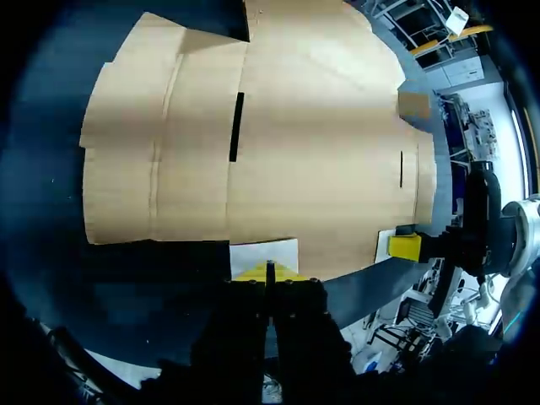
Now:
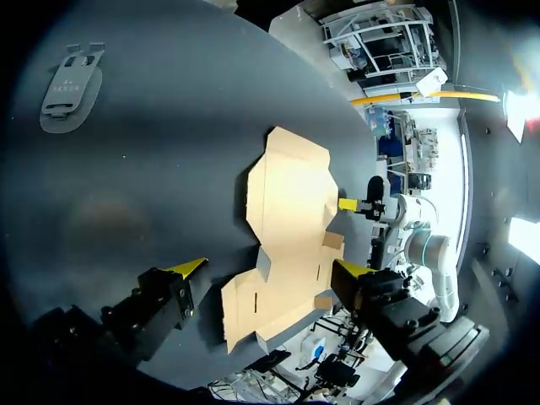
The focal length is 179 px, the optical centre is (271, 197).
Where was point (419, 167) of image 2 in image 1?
[480, 155]
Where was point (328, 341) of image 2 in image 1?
[383, 357]
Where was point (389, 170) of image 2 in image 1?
[452, 160]
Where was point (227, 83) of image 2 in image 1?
out of view
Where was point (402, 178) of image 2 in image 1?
[465, 168]
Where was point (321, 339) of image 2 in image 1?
[377, 354]
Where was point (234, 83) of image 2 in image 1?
out of view
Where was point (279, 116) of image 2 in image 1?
out of view
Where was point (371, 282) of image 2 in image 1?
on the gripper
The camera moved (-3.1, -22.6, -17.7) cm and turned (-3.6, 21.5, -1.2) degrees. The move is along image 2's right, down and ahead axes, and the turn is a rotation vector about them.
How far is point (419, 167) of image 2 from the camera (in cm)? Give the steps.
Same point in image 1: (480, 155)
Lens distortion: too large to triangulate
Depth ≈ 323.4 cm
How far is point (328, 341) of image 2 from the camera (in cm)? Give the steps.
Same point in image 1: (383, 357)
Lens distortion: too large to triangulate
Depth ≈ 273.8 cm
